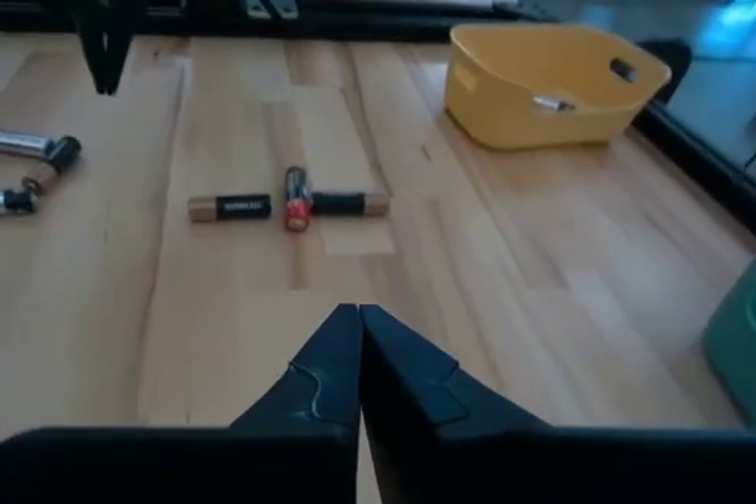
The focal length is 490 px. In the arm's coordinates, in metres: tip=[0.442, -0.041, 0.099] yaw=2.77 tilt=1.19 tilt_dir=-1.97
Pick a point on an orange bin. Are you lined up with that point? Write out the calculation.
Orange bin: pixel (552, 84)
Going straight down, the gripper lands at: (317, 502)
Error right in the image ≈ 0.219 m
Error up in the image ≈ 0.352 m
Image right, in the arm's axes = (cos(yaw), sin(yaw)) = (cos(2.77), sin(2.77)) = (-0.932, 0.363)
Image up, in the arm's axes = (-sin(yaw), cos(yaw)) = (-0.363, -0.932)
Move = error right * image right + error up * image up = 0.219 * (-0.932, 0.363) + 0.352 * (-0.363, -0.932) = (-0.332, -0.249) m
Target = tip + move = (0.442, -0.041) + (-0.332, -0.249) = (0.110, -0.290) m
Length of the move = sqrt((-0.332)^2 + (-0.249)^2) = 0.415 m
Lined up (within 0.02 m)? 0.415 >= 0.02, so no
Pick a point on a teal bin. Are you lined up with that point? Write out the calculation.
Teal bin: pixel (741, 336)
Going straight down, the gripper lands at: (317, 502)
Error right in the image ≈ 0.192 m
Error up in the image ≈ 0.063 m
Image right, in the arm's axes = (cos(yaw), sin(yaw)) = (cos(2.77), sin(2.77)) = (-0.932, 0.363)
Image up, in the arm's axes = (-sin(yaw), cos(yaw)) = (-0.363, -0.932)
Move = error right * image right + error up * image up = 0.192 * (-0.932, 0.363) + 0.063 * (-0.363, -0.932) = (-0.202, 0.011) m
Target = tip + move = (0.442, -0.041) + (-0.202, 0.011) = (0.240, -0.030) m
Length of the move = sqrt((-0.202)^2 + 0.011^2) = 0.202 m
Lined up (within 0.02 m)? 0.202 >= 0.02, so no
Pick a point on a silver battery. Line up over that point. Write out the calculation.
Silver battery: pixel (2, 202)
Going straight down, the gripper lands at: (317, 502)
Error right in the image ≈ -0.179 m
Error up in the image ≈ 0.149 m
Image right, in the arm's axes = (cos(yaw), sin(yaw)) = (cos(2.77), sin(2.77)) = (-0.932, 0.363)
Image up, in the arm's axes = (-sin(yaw), cos(yaw)) = (-0.363, -0.932)
Move = error right * image right + error up * image up = -0.179 * (-0.932, 0.363) + 0.149 * (-0.363, -0.932) = (0.113, -0.204) m
Target = tip + move = (0.442, -0.041) + (0.113, -0.204) = (0.555, -0.245) m
Length of the move = sqrt(0.113^2 + (-0.204)^2) = 0.233 m
Lined up already (within 0.02 m)? 0.233 >= 0.02, so no
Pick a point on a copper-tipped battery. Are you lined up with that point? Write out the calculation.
Copper-tipped battery: pixel (42, 176)
Going straight down, the gripper lands at: (317, 502)
Error right in the image ≈ -0.166 m
Error up in the image ≈ 0.175 m
Image right, in the arm's axes = (cos(yaw), sin(yaw)) = (cos(2.77), sin(2.77)) = (-0.932, 0.363)
Image up, in the arm's axes = (-sin(yaw), cos(yaw)) = (-0.363, -0.932)
Move = error right * image right + error up * image up = -0.166 * (-0.932, 0.363) + 0.175 * (-0.363, -0.932) = (0.091, -0.223) m
Target = tip + move = (0.442, -0.041) + (0.091, -0.223) = (0.533, -0.264) m
Length of the move = sqrt(0.091^2 + (-0.223)^2) = 0.241 m
Lined up (within 0.02 m)? 0.241 >= 0.02, so no
